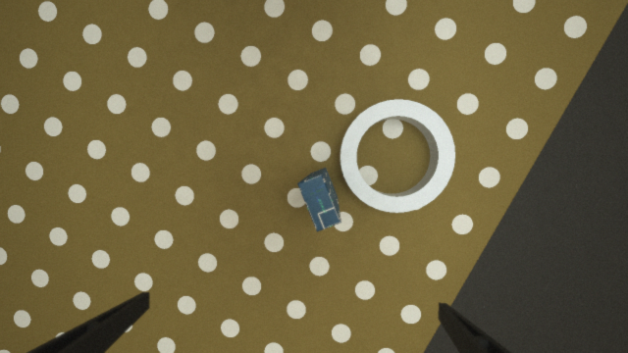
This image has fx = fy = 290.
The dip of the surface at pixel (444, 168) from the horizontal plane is 0°.
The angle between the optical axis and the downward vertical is 5°.
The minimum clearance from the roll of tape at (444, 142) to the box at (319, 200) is 1.4 cm.
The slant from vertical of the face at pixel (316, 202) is 90°.
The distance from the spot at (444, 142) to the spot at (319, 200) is 15.4 cm.
